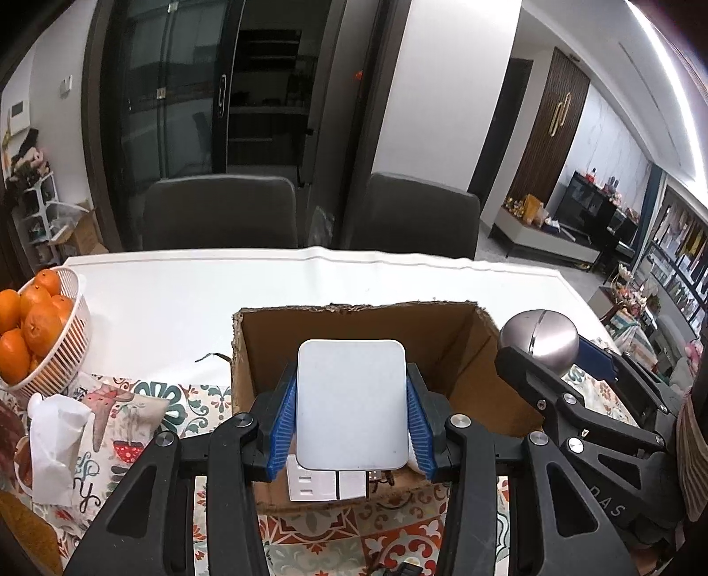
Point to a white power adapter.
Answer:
(327, 483)

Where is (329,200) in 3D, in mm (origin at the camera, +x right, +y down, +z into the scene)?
(-127, -598, 1529)

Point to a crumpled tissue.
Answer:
(53,443)

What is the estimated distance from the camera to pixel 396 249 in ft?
2.41

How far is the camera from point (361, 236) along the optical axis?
71.3 cm

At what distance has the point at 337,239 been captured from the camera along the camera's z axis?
1.65m

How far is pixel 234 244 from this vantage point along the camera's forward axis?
534mm

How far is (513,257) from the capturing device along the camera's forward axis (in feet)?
7.59

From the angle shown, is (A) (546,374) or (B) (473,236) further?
(B) (473,236)

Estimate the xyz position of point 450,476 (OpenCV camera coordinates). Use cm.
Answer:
(2.8, 4.9, 6.1)

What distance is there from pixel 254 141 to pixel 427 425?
3.24 metres

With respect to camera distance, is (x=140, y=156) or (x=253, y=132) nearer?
(x=140, y=156)

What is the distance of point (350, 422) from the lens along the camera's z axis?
0.10 metres

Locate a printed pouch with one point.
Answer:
(119,420)

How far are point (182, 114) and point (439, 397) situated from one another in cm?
147.5

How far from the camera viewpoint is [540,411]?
9.0cm

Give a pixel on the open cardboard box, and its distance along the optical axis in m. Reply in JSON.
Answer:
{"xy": [442, 328], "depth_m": 0.268}

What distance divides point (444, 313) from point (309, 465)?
0.20m

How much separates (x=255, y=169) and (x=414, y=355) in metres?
2.99

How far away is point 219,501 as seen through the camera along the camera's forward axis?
1.71 inches
